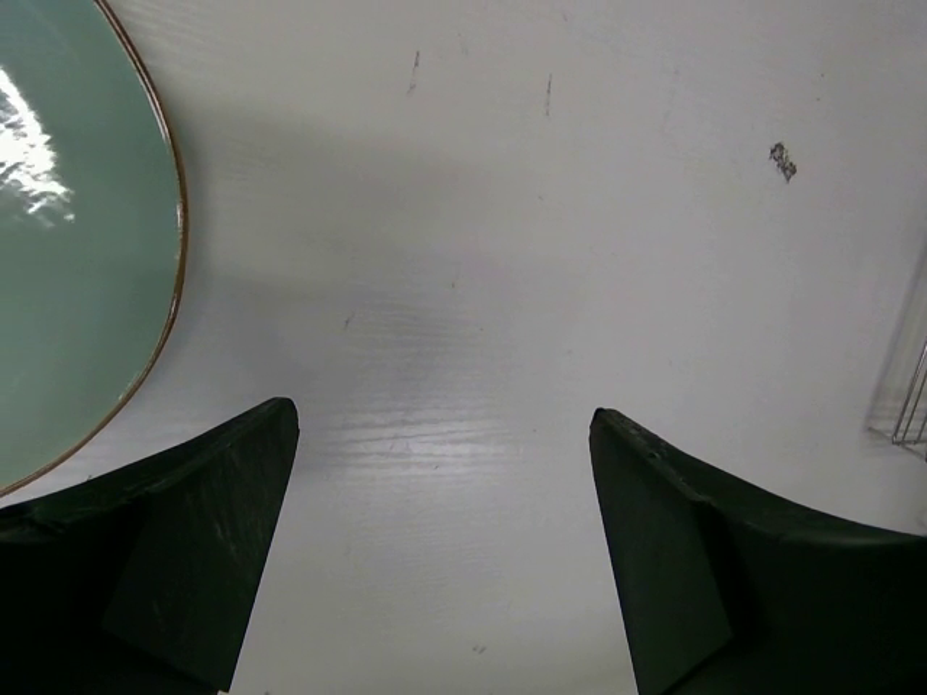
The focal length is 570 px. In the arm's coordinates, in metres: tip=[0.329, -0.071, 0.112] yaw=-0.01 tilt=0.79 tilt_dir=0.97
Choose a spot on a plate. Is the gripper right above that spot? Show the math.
Plate: at (91, 174)
Going straight down, the gripper lands at: (332, 339)
Gap right in the picture ≈ -0.076 m
Gap up in the picture ≈ 0.063 m
Picture right, in the arm's axes = (cos(yaw), sin(yaw)) = (cos(-0.01), sin(-0.01)) = (1.000, -0.010)
Picture up, in the arm's axes = (-sin(yaw), cos(yaw)) = (0.010, 1.000)
Move = gap right * picture right + gap up * picture up = -0.076 * (1.000, -0.010) + 0.063 * (0.010, 1.000) = (-0.075, 0.064) m
Goal = tip + move = (0.329, -0.071) + (-0.075, 0.064) = (0.254, -0.007) m
Length of the move = sqrt((-0.075)^2 + 0.064^2) = 0.099 m
Lined up (within 0.02 m)? 0.099 >= 0.02, so no
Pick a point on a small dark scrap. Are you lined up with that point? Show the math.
Small dark scrap: at (779, 155)
Going straight down, the gripper lands at: (332, 339)
Gap right in the picture ≈ 0.270 m
Gap up in the picture ≈ 0.084 m
Picture right, in the arm's axes = (cos(yaw), sin(yaw)) = (cos(-0.01), sin(-0.01)) = (1.000, -0.010)
Picture up, in the arm's axes = (-sin(yaw), cos(yaw)) = (0.010, 1.000)
Move = gap right * picture right + gap up * picture up = 0.270 * (1.000, -0.010) + 0.084 * (0.010, 1.000) = (0.271, 0.081) m
Goal = tip + move = (0.329, -0.071) + (0.271, 0.081) = (0.600, 0.010) m
Length of the move = sqrt(0.271^2 + 0.081^2) = 0.283 m
Lined up (within 0.02 m)? 0.283 >= 0.02, so no
